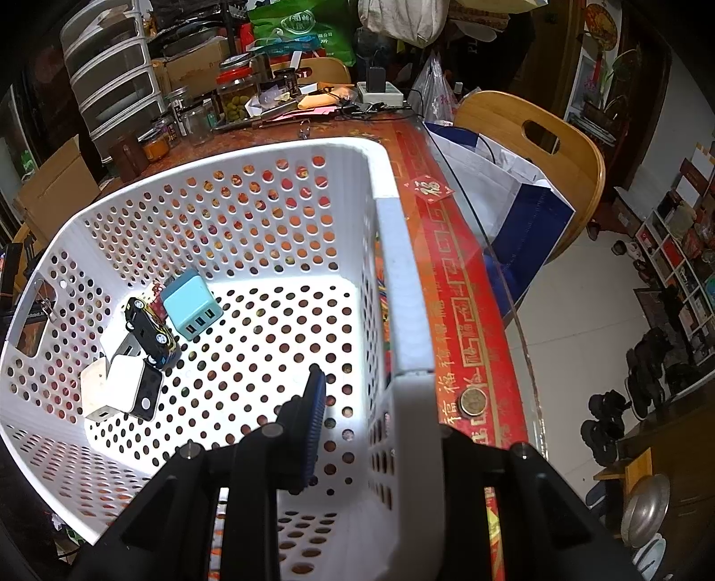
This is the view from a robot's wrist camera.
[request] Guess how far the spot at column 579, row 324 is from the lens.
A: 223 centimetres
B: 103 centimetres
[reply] B
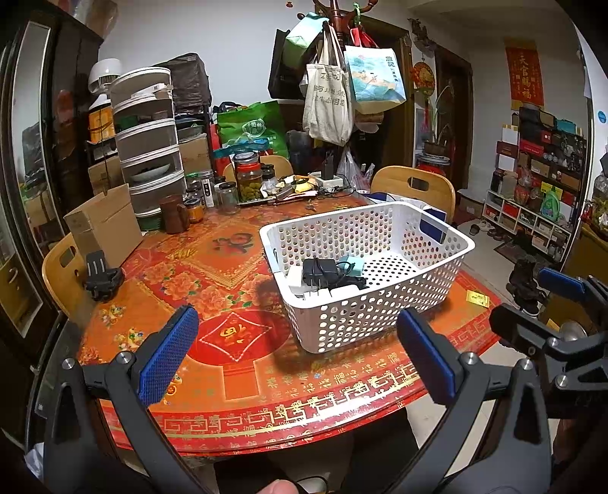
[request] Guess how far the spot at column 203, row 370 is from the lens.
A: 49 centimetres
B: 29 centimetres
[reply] B
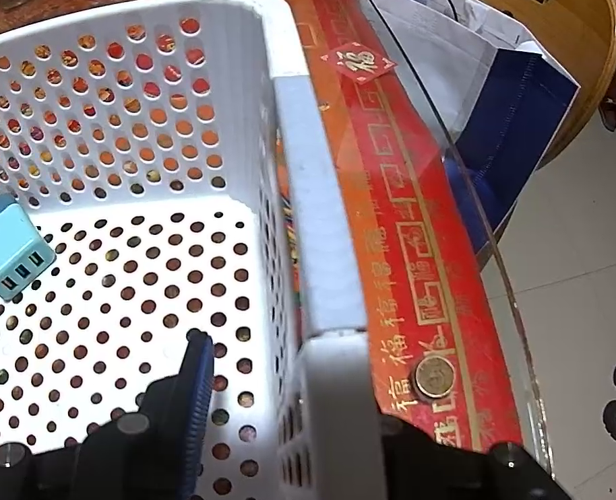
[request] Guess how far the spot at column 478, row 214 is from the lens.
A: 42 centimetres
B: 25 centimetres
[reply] B
